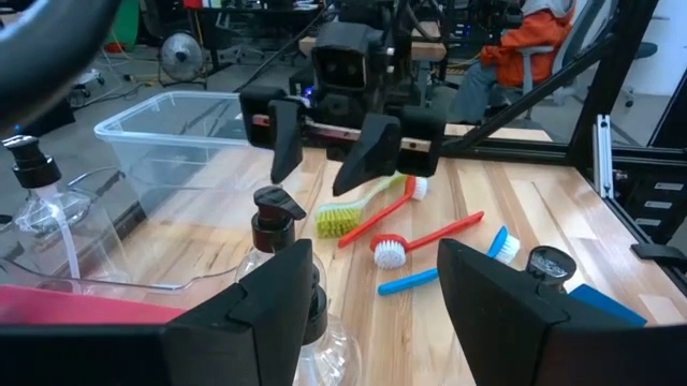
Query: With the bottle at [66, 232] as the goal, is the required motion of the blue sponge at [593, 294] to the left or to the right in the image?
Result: left
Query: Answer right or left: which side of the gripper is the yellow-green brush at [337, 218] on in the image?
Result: left
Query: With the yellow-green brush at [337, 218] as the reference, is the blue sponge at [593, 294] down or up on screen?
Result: down
